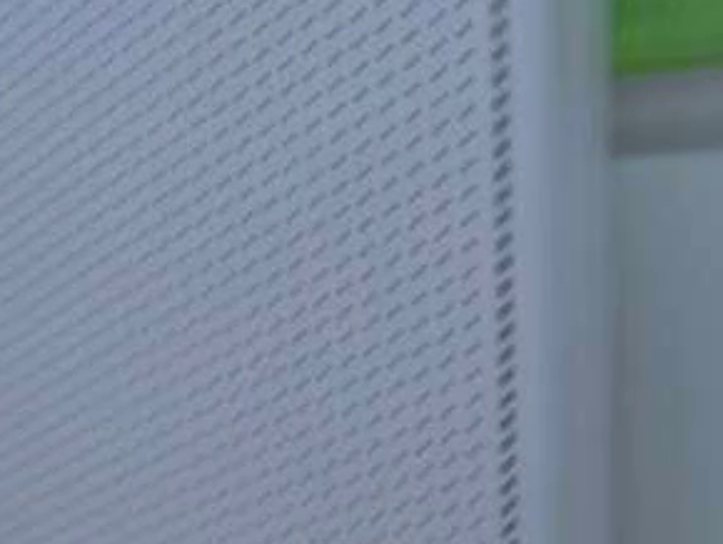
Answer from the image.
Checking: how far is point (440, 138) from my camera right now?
About 62.1 cm

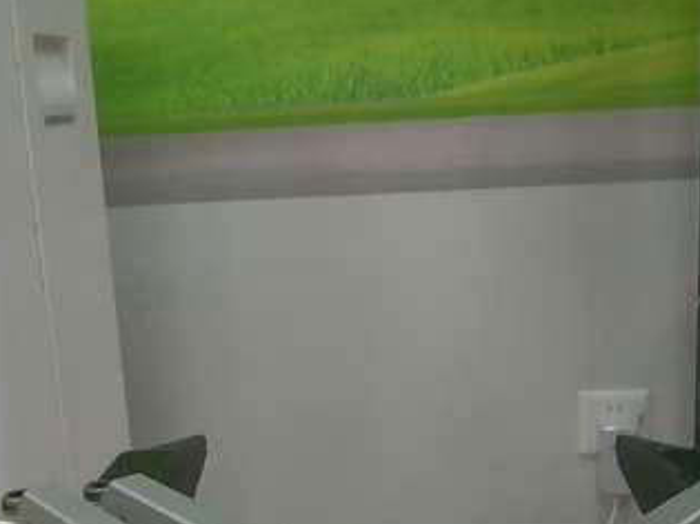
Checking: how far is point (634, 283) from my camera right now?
About 104.0 cm

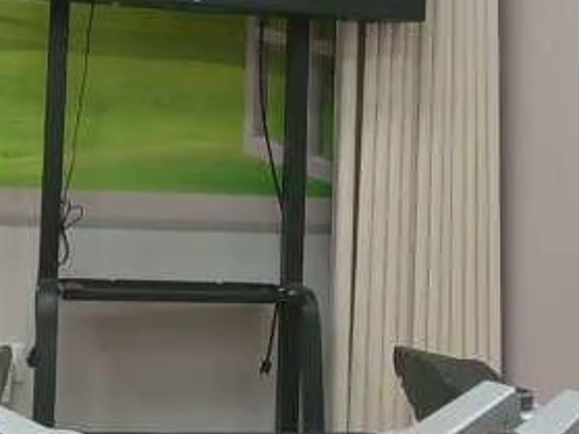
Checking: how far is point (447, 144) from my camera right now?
About 182.5 cm

